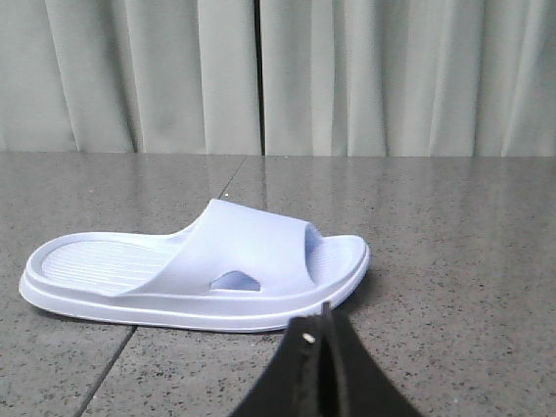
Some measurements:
the slipper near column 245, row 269 offset from gripper (L/R)	0.05m left
the slipper camera range	0.30m
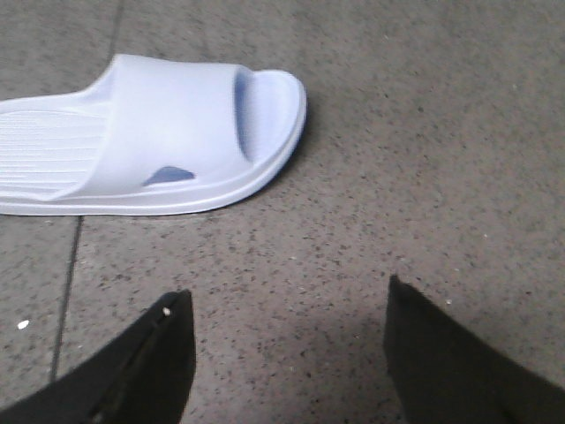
the slipper near column 165, row 137 offset from gripper (L/R)	0.07m left
the slipper near column 165, row 137 camera range	0.26m
